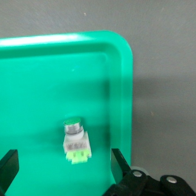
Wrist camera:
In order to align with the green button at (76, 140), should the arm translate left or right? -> Should be right.
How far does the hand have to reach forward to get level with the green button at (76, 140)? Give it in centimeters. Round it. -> 7 cm from the fingertips.
